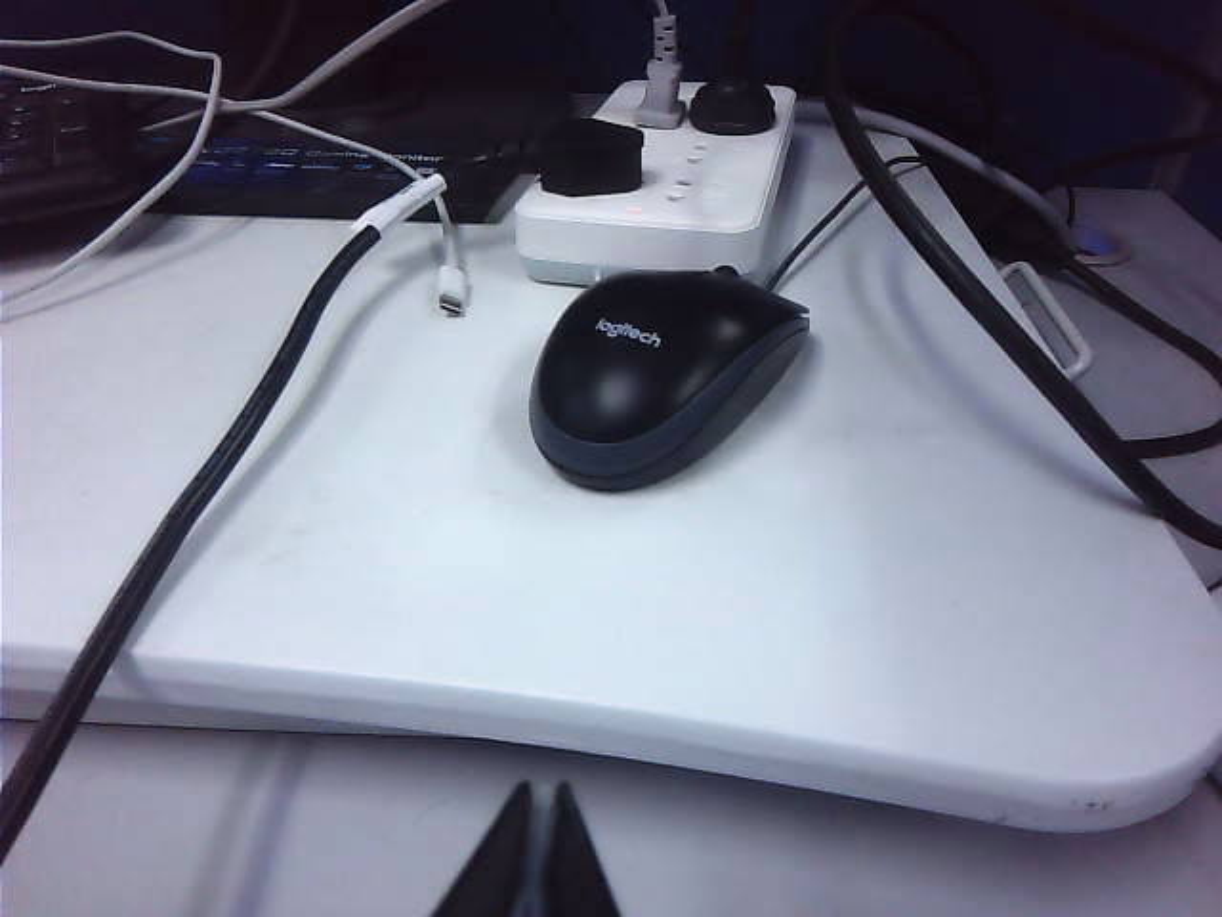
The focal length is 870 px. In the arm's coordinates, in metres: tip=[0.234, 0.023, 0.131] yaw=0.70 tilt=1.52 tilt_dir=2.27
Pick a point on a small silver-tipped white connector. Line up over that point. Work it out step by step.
Small silver-tipped white connector: at (453, 298)
Spot straight below the gripper: below the image
Offset right in the image ~ -0.058 m
Offset up in the image ~ 0.226 m
Image right, in the arm's axes = (cos(yaw), sin(yaw)) = (cos(0.70), sin(0.70)) = (0.765, 0.644)
Image up, in the arm's axes = (-sin(yaw), cos(yaw)) = (-0.644, 0.765)
Move = offset right * image right + offset up * image up = -0.058 * (0.765, 0.644) + 0.226 * (-0.644, 0.765) = (-0.190, 0.136) m
Goal = tip + move = (0.234, 0.023) + (-0.190, 0.136) = (0.044, 0.159) m
Distance to move = sqrt((-0.190)**2 + 0.136**2) = 0.234 m
Lined up to begin with (within 0.02 m)? 0.234 >= 0.02, so no
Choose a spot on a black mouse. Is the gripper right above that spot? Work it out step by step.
Black mouse: at (659, 379)
Spot straight below the gripper: below the image
Offset right in the image ~ 0.014 m
Offset up in the image ~ 0.138 m
Image right, in the arm's axes = (cos(yaw), sin(yaw)) = (cos(0.70), sin(0.70)) = (0.765, 0.644)
Image up, in the arm's axes = (-sin(yaw), cos(yaw)) = (-0.644, 0.765)
Move = offset right * image right + offset up * image up = 0.014 * (0.765, 0.644) + 0.138 * (-0.644, 0.765) = (-0.078, 0.115) m
Goal = tip + move = (0.234, 0.023) + (-0.078, 0.115) = (0.156, 0.138) m
Distance to move = sqrt((-0.078)**2 + 0.115**2) = 0.139 m
Lined up (within 0.02 m)? 0.139 >= 0.02, so no
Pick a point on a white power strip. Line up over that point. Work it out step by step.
White power strip: at (659, 182)
Spot straight below the gripper: below the image
Offset right in the image ~ 0.016 m
Offset up in the image ~ 0.273 m
Image right, in the arm's axes = (cos(yaw), sin(yaw)) = (cos(0.70), sin(0.70)) = (0.765, 0.644)
Image up, in the arm's axes = (-sin(yaw), cos(yaw)) = (-0.644, 0.765)
Move = offset right * image right + offset up * image up = 0.016 * (0.765, 0.644) + 0.273 * (-0.644, 0.765) = (-0.164, 0.219) m
Goal = tip + move = (0.234, 0.023) + (-0.164, 0.219) = (0.070, 0.242) m
Distance to move = sqrt((-0.164)**2 + 0.219**2) = 0.274 m
Lined up to begin with (within 0.02 m)? 0.274 >= 0.02, so no
